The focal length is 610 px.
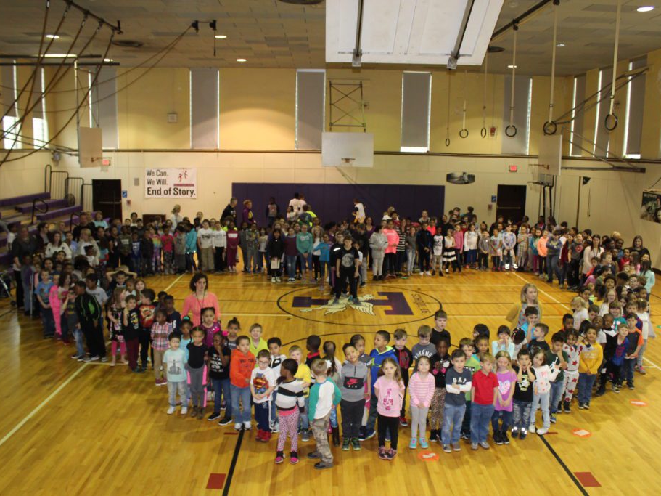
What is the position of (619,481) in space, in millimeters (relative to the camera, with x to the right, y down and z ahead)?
(3109, 2508, 6560)

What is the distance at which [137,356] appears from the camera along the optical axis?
9.27m

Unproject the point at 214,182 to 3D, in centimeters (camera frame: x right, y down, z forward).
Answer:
(-407, -229, 2135)

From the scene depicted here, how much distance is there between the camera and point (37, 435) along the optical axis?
7.38m

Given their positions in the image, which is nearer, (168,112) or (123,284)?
(123,284)

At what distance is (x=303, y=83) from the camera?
21030 millimetres

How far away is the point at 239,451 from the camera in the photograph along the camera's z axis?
23.2 ft

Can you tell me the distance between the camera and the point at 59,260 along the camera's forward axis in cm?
1119

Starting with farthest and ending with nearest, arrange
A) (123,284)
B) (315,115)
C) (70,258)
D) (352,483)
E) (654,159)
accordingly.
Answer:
(315,115), (654,159), (70,258), (123,284), (352,483)

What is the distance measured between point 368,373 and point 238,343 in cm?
158

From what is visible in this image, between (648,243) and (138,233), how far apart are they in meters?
13.5

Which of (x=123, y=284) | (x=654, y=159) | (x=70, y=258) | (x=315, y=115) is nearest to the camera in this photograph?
(x=123, y=284)

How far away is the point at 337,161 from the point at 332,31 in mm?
13060

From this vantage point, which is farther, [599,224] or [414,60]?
[599,224]

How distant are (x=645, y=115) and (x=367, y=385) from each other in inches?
541

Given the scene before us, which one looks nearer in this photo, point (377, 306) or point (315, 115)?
point (377, 306)

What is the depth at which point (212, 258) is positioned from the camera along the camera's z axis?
16.1 m

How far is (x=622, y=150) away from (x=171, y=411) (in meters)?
15.5

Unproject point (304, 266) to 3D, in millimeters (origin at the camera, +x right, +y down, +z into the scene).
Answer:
(-692, 500, 16124)

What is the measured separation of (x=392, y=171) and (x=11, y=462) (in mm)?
16599

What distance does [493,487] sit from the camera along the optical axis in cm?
639

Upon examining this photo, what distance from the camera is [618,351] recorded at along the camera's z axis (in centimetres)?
866

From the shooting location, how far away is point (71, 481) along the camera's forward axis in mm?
6386
